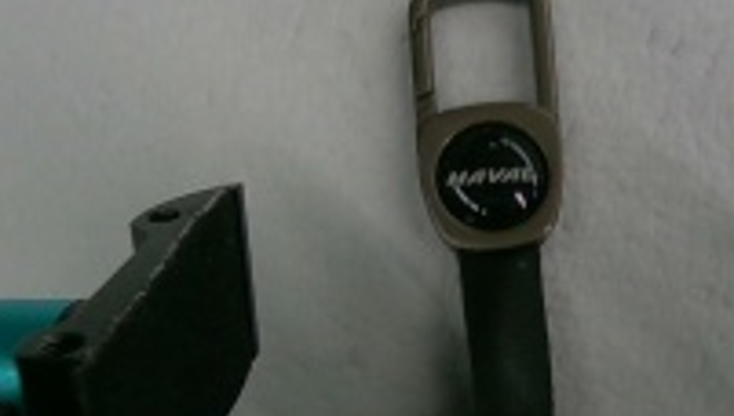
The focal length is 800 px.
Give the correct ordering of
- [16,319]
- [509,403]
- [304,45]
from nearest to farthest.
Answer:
[16,319]
[509,403]
[304,45]

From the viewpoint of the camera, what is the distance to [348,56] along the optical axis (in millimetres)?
126

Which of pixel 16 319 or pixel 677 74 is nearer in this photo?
pixel 16 319

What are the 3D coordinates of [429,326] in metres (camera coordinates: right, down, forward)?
(0.010, 0.018, 0.118)

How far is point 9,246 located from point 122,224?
0.059 feet

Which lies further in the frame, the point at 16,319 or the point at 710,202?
the point at 710,202

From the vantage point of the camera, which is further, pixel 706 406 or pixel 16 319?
pixel 706 406

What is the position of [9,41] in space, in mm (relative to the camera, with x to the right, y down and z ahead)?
(-57, -27, 134)

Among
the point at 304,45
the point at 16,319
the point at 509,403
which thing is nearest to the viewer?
the point at 16,319

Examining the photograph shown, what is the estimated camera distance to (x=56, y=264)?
128 mm

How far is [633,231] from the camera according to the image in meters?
0.115

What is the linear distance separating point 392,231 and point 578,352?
0.033m

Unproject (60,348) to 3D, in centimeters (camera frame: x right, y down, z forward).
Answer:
(-2.4, 1.1, 6.6)

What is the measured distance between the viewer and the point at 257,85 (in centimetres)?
12.7

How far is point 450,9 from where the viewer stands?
0.123m

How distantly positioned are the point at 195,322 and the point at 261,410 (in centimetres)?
4.3

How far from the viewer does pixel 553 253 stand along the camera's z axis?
0.382 feet

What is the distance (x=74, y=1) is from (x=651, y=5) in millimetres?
92

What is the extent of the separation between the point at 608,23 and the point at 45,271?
0.312 ft

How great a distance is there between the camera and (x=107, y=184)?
12.9cm

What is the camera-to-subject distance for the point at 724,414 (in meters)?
0.109

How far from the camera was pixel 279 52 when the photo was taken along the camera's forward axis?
127 mm
